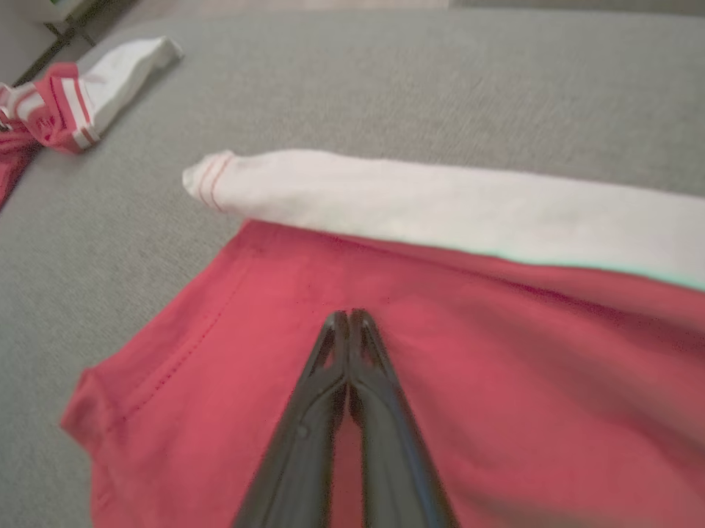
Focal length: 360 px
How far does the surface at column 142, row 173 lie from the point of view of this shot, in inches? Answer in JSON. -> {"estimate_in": 9.2}
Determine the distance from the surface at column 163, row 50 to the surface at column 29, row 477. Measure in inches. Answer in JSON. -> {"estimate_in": 12.3}
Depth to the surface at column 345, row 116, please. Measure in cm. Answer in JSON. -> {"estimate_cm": 19.6}
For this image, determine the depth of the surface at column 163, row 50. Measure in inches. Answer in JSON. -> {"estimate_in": 11.8}
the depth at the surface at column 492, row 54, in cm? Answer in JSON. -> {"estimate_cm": 19.1}
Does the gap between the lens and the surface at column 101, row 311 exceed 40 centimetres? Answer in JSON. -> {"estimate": false}
